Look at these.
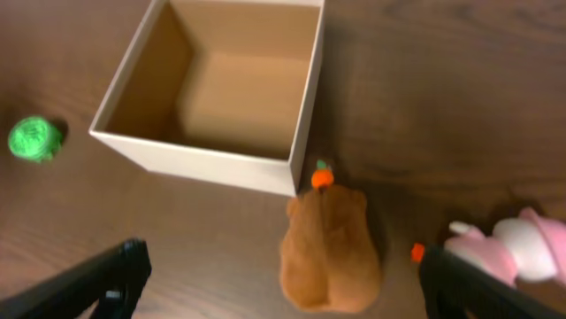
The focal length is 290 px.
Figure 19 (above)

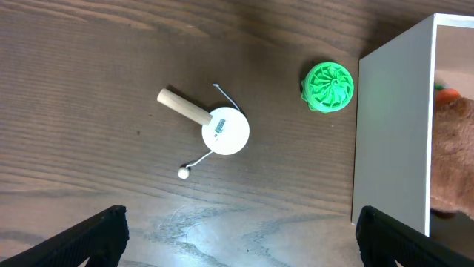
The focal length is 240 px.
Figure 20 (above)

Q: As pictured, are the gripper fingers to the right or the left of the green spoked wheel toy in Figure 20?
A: left
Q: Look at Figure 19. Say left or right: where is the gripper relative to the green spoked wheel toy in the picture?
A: right
